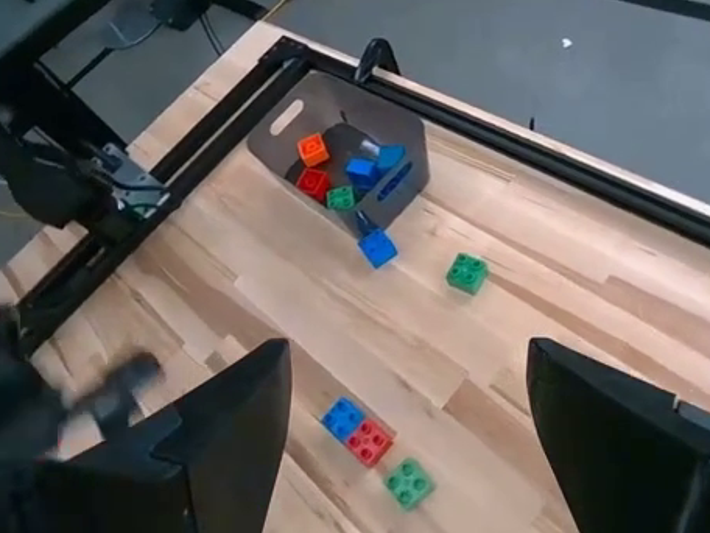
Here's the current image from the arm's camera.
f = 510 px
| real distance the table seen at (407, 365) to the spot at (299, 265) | 18.4 centimeters |
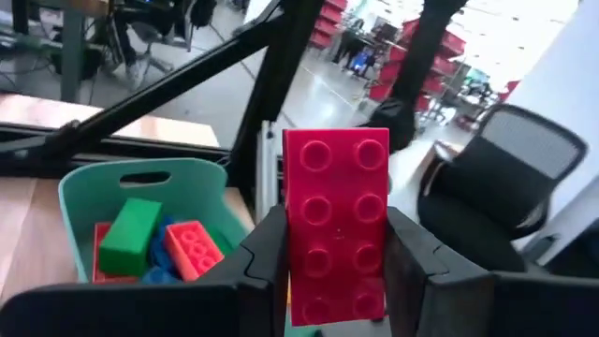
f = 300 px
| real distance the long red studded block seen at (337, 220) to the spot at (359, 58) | 436.1 centimeters |
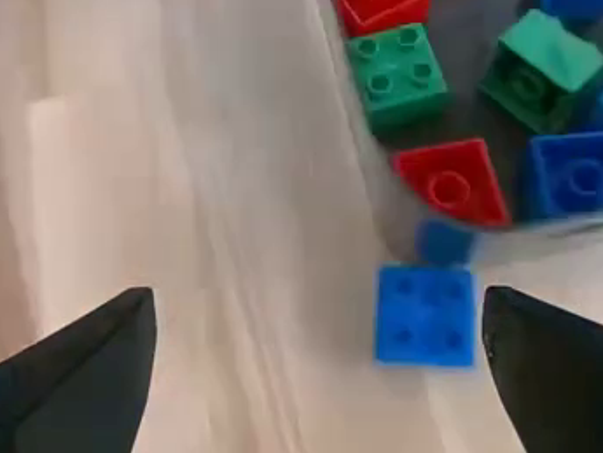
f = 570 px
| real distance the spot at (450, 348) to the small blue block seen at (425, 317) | 1.3 centimeters |
